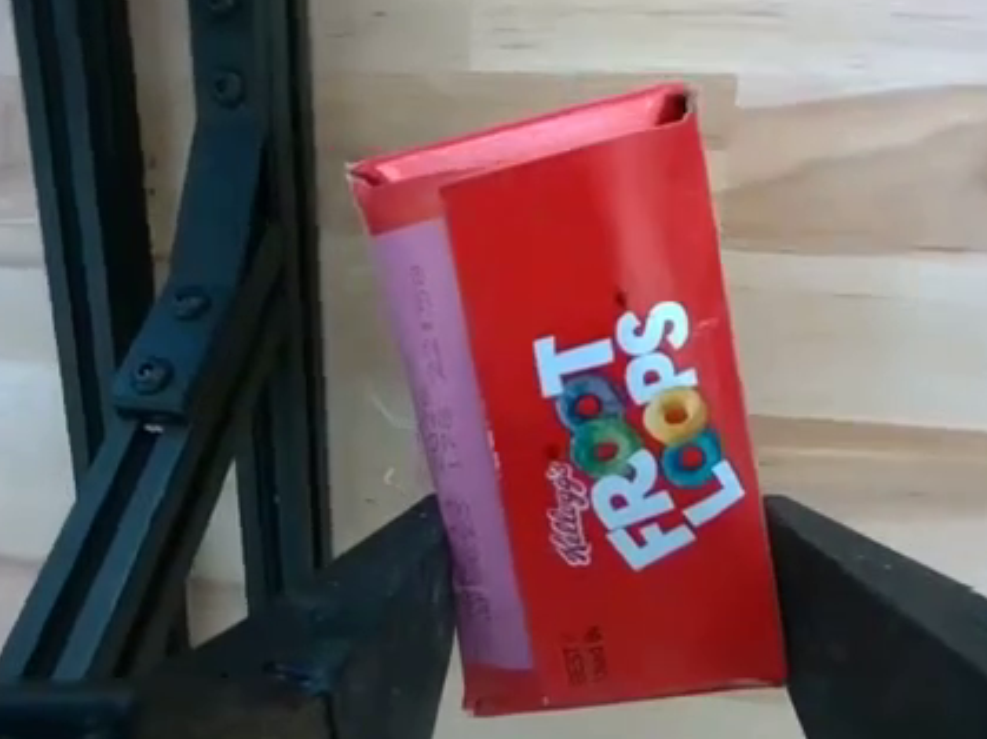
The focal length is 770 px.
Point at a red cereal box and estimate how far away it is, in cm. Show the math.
Location: (540, 220)
Edges: (520, 124), (616, 699)
Size in the image = √((616 - 520)² + (699 - 124)²) = 583 px
Real size ≈ 6.6 cm
Depth = focal length × real size / size in the image = 770 × 6.6 / 583 = 8.7 cm
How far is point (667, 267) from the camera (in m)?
0.081
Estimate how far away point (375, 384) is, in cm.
22.6
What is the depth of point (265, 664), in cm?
6.0
